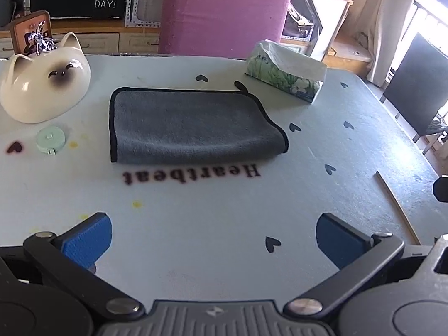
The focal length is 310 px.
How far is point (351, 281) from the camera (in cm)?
6.8
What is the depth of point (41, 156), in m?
0.43
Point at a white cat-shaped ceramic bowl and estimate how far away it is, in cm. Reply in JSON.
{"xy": [38, 89], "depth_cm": 43.4}
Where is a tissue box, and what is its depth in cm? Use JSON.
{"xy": [298, 75], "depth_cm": 65.0}
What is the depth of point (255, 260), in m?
0.39
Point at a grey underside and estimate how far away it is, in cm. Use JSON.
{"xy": [160, 128], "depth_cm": 51.4}
